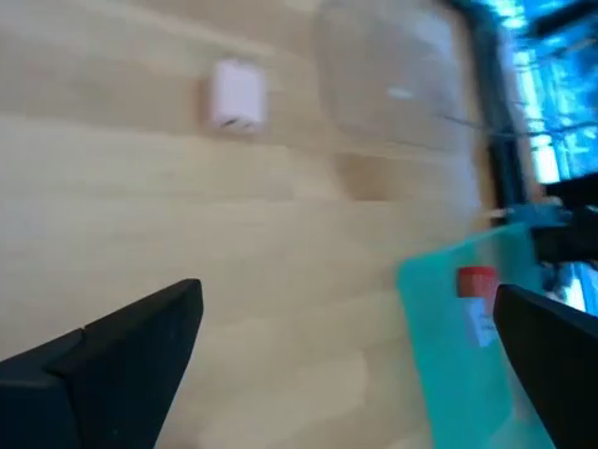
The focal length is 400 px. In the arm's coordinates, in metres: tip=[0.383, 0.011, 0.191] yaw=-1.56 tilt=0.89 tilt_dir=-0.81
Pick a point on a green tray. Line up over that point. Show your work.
Green tray: pixel (469, 337)
Going straight down, the gripper lands at: (118, 308)
Error right in the picture ~ 0.312 m
Error up in the picture ~ -0.026 m
Picture right, in the arm's axes = (cos(yaw), sin(yaw)) = (cos(-1.56), sin(-1.56)) = (0.011, -1.000)
Picture up, in the arm's axes = (-sin(yaw), cos(yaw)) = (1.000, 0.011)
Move = error right * picture right + error up * picture up = 0.312 * (0.011, -1.000) + (-0.026) * (1.000, 0.011) = (-0.023, -0.312) m
Goal = tip + move = (0.383, 0.011) + (-0.023, -0.312) = (0.360, -0.301) m
Distance to move = sqrt((-0.023)**2 + (-0.312)**2) = 0.313 m
Lined up before the move (within 0.02 m)? 0.313 >= 0.02, so no
